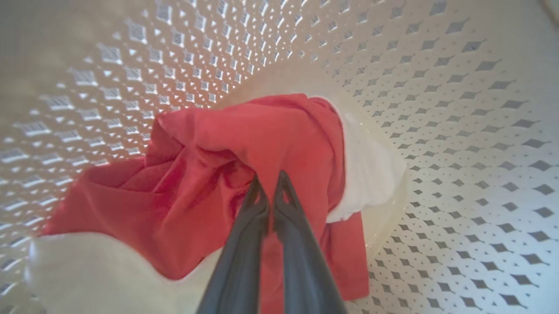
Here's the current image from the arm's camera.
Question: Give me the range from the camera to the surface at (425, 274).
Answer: Estimated at 0.148 meters.

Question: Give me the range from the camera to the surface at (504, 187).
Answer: Estimated at 0.111 meters.

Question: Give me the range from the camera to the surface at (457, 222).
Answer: Estimated at 0.141 meters.

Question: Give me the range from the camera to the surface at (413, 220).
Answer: Estimated at 0.172 meters.

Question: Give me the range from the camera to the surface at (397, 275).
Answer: Estimated at 0.162 meters.

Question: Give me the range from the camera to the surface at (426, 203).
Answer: Estimated at 0.166 meters.

